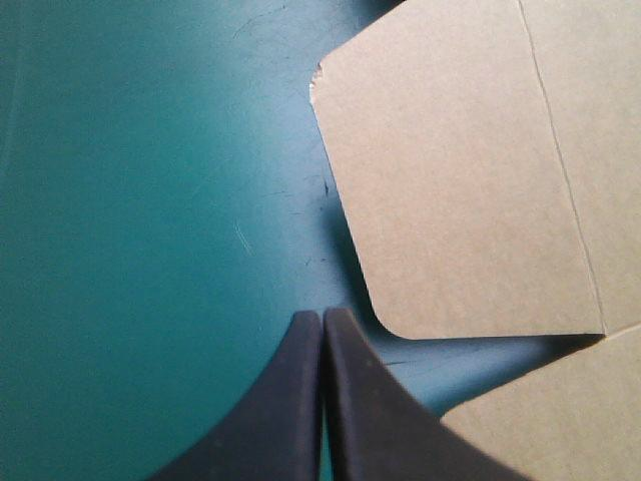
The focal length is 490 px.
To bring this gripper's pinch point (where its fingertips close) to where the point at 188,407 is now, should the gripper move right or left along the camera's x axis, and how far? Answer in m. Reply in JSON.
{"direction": "left", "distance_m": 0.064}

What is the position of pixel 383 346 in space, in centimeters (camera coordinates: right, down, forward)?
(3.4, 6.7, 25.5)

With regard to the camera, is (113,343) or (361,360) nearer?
(361,360)

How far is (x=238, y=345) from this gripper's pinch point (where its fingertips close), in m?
0.144

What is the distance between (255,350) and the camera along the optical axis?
25.3 centimetres

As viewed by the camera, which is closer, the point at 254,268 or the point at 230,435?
the point at 230,435

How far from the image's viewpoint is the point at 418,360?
25.2cm

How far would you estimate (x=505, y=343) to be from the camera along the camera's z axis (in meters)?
0.255

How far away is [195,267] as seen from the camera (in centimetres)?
26.6

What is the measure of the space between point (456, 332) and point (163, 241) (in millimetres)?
158

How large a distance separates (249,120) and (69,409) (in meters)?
0.178

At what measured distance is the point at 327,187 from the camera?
0.915 feet

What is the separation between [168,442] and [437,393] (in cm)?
13.3

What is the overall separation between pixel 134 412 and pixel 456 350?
0.534ft

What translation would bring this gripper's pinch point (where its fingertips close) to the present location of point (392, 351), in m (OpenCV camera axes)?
(0.037, 0.038, 0.134)

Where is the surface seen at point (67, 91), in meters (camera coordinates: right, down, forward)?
(-0.148, -0.074, 0.297)

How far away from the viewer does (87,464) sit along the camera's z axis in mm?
238

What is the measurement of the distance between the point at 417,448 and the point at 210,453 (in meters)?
0.027

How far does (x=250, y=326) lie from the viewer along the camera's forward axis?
257 mm

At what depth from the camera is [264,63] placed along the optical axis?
0.302 m

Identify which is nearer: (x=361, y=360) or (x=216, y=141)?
(x=361, y=360)

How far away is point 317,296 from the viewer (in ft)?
0.856

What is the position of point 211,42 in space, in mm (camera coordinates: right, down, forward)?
(-64, -107, 307)

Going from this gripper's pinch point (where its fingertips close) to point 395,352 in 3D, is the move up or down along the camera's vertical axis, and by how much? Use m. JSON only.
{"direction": "down", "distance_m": 0.038}

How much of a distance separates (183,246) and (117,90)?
106mm
